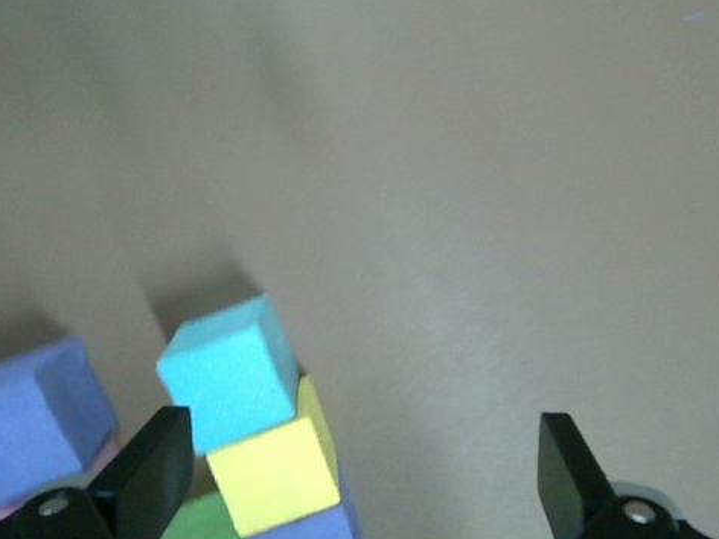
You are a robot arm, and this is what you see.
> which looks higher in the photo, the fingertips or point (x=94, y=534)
In the photo, the fingertips appear higher than point (x=94, y=534).
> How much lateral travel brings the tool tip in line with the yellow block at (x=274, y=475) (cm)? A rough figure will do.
Approximately 6 cm left.
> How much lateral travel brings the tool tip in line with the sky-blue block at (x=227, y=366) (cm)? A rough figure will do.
Approximately 8 cm left.
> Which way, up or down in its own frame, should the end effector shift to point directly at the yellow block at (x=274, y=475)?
It's down in the gripper's frame.
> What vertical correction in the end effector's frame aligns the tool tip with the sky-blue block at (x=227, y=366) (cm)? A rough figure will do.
Move the gripper 3 cm down.
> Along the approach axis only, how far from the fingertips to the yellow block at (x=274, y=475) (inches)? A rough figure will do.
Something like 6 in.
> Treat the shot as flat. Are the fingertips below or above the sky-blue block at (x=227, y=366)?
The fingertips appear below the sky-blue block at (x=227, y=366) in the shot.
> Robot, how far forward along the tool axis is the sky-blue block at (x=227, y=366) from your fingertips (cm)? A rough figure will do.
Around 15 cm to go.
